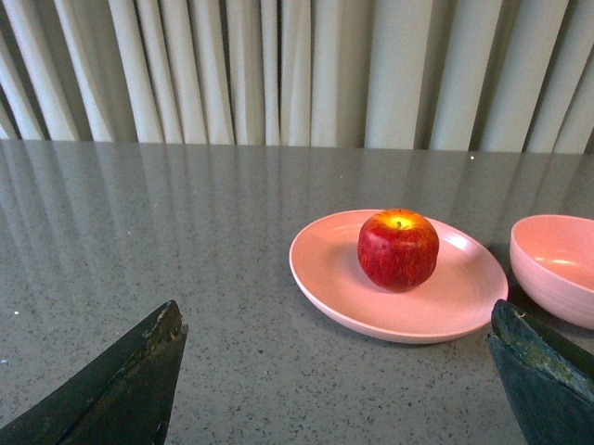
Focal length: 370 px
hand lateral shift for the bowl located at column 551, row 246 (millimetres; use signs: + is left) ... -249
gripper move toward the plate located at column 450, row 306 (millimetres; use signs: + is left and up and forward) ... -125, -150, 165
the apple located at column 399, row 241 fingertip range (millimetres) ... 215
the bowl located at column 551, row 246 axial distance ahead of gripper (millimetres) ... 234
